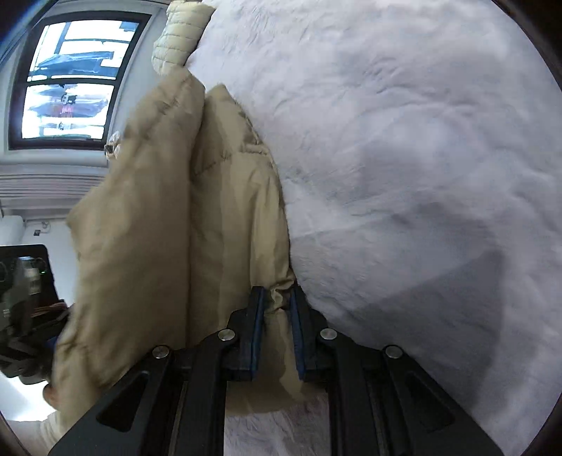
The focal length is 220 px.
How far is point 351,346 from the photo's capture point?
6.6cm

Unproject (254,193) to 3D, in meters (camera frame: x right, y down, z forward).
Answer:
(-0.012, -0.024, 0.116)

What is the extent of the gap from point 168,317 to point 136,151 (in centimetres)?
8.4

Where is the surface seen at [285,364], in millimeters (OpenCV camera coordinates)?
(5, 62, 92)

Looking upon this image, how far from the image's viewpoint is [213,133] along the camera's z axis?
142 millimetres

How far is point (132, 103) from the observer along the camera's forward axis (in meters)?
1.171

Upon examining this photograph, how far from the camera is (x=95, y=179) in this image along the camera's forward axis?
132.9cm

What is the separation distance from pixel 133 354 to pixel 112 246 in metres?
0.043

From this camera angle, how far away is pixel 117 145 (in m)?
0.687

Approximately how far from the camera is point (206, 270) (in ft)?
0.369

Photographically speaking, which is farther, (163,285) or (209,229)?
(209,229)

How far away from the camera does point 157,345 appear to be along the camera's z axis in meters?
0.073

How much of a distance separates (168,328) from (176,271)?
0.028 m

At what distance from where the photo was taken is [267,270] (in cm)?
10.9

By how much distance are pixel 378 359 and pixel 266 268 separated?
6.9cm

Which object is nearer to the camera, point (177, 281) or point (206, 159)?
point (177, 281)

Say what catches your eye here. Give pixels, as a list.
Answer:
- lilac bedspread (421, 140)

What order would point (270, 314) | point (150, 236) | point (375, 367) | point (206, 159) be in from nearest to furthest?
point (375, 367) → point (150, 236) → point (270, 314) → point (206, 159)
